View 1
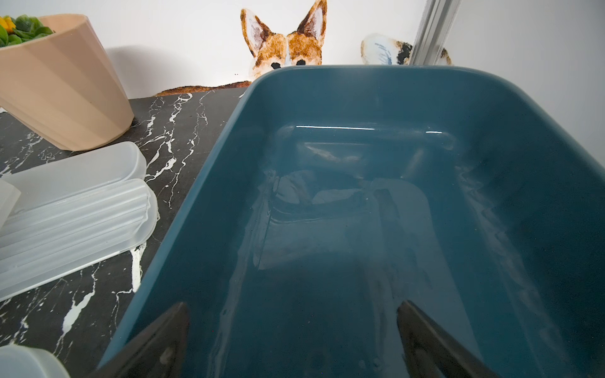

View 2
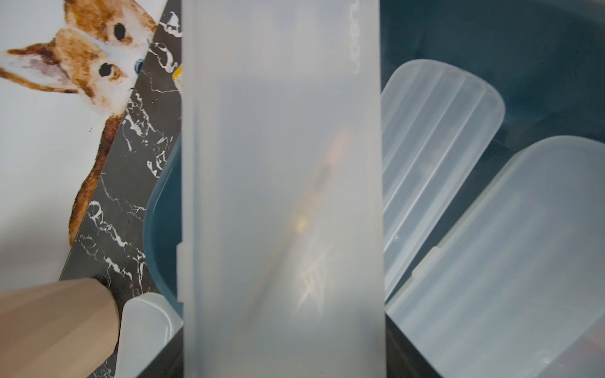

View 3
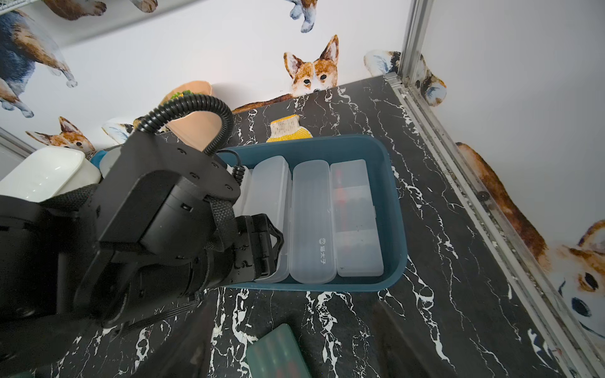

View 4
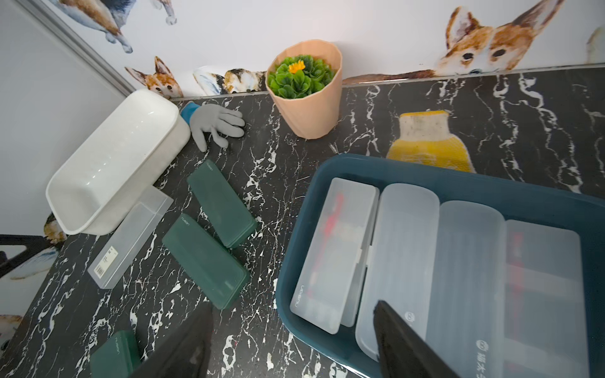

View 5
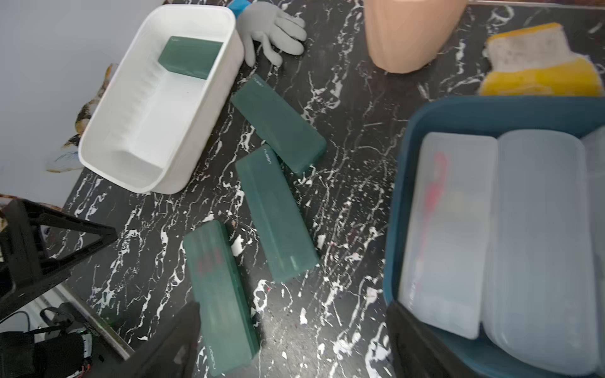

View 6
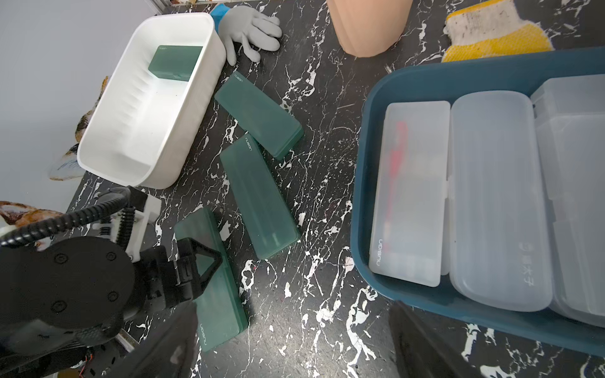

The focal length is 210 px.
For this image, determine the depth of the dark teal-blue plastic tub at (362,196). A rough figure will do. 25 cm
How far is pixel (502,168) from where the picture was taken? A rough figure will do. 22 cm
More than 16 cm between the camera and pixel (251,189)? Yep
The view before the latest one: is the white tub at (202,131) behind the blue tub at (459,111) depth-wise Yep
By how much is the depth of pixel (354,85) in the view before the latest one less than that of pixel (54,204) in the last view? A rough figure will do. 19 cm
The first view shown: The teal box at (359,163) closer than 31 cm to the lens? Yep
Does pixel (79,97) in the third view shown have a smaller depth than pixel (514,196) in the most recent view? Nope
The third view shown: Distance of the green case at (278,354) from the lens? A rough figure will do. 28 cm
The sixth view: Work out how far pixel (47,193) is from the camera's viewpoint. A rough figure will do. 53 cm
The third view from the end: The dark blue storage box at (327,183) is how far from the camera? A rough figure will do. 34 cm
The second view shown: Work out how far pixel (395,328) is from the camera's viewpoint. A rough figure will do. 7 cm
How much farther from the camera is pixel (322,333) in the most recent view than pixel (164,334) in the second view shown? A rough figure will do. 5 cm
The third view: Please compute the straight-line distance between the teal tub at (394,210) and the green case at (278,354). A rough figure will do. 24 cm
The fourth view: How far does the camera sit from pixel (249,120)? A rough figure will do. 53 cm
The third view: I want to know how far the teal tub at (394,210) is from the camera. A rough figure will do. 30 cm
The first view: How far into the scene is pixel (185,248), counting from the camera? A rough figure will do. 12 cm
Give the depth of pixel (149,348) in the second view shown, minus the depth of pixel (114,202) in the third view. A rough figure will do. 13 cm
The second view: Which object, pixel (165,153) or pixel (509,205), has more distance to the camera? Pixel (165,153)
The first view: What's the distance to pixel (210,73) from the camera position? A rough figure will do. 41 cm
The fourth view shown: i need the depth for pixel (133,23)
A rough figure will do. 51 cm
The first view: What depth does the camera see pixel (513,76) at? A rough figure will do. 27 cm
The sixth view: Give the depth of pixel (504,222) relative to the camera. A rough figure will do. 21 cm
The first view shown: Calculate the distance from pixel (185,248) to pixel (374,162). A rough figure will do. 20 cm
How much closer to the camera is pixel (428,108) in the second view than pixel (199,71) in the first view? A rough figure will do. 26 cm
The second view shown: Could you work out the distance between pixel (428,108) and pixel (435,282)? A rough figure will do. 11 cm
